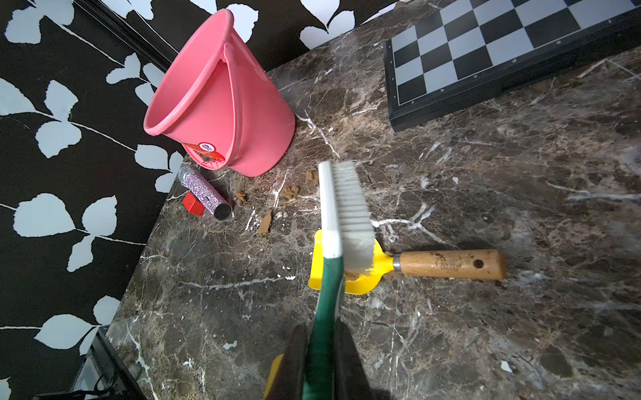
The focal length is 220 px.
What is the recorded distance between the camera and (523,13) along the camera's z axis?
23.4 cm

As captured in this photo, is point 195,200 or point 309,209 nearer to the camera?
point 309,209

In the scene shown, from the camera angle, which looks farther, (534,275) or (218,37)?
(218,37)

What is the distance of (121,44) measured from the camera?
642mm

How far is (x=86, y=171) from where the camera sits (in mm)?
584

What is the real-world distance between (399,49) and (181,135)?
0.334 m

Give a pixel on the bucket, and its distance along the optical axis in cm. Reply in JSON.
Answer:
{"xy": [249, 114], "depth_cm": 33.8}

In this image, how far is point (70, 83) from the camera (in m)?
0.564

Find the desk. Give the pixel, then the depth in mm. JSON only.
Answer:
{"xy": [486, 180], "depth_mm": 226}

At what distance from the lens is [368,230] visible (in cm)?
11.8

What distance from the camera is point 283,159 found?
423 millimetres

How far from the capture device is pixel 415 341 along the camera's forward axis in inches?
8.31

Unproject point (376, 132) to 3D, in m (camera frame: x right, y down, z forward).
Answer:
(0.085, -0.098, 0.324)

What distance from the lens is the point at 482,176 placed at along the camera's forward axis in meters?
0.229

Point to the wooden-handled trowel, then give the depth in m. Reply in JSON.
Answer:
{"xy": [451, 265], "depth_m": 0.191}

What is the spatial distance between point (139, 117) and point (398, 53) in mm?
743

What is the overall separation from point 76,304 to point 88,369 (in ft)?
0.490

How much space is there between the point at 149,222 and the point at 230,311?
0.512m

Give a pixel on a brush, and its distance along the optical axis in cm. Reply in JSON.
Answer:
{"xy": [330, 207], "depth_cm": 12.7}

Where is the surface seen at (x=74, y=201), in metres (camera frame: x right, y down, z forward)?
(-0.613, -0.010, 0.566)
